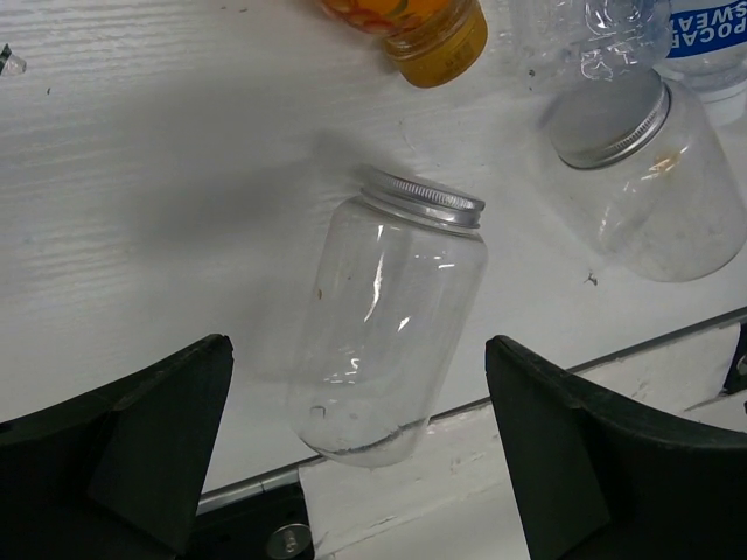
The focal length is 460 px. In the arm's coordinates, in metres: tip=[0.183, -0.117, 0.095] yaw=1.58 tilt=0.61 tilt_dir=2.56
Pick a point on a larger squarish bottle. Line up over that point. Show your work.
Larger squarish bottle: pixel (709, 41)
Spot straight below the gripper: (299, 255)
Error right in the image ~ 0.189 m
Error up in the image ~ 0.095 m
Image right, in the arm's axes = (cos(yaw), sin(yaw)) = (cos(1.58), sin(1.58)) = (-0.009, 1.000)
Image up, in the arm's axes = (-sin(yaw), cos(yaw)) = (-1.000, -0.009)
Move = error right * image right + error up * image up = 0.189 * (-0.009, 1.000) + 0.095 * (-1.000, -0.009) = (-0.097, 0.188) m
Target = tip + move = (0.183, -0.117) + (-0.097, 0.188) = (0.086, 0.071) m
Length of the move = sqrt((-0.097)**2 + 0.188**2) = 0.212 m
Lined up before moving (within 0.02 m)? 0.212 >= 0.02, so no
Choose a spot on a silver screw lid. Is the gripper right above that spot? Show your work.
Silver screw lid: pixel (602, 121)
Spot straight below the gripper: (299, 255)
Error right in the image ~ 0.138 m
Error up in the image ~ 0.062 m
Image right, in the arm's axes = (cos(yaw), sin(yaw)) = (cos(1.58), sin(1.58)) = (-0.009, 1.000)
Image up, in the arm's axes = (-sin(yaw), cos(yaw)) = (-1.000, -0.009)
Move = error right * image right + error up * image up = 0.138 * (-0.009, 1.000) + 0.062 * (-1.000, -0.009) = (-0.063, 0.137) m
Target = tip + move = (0.183, -0.117) + (-0.063, 0.137) = (0.120, 0.020) m
Length of the move = sqrt((-0.063)**2 + 0.137**2) = 0.151 m
Lined up (within 0.02 m)? 0.151 >= 0.02, so no
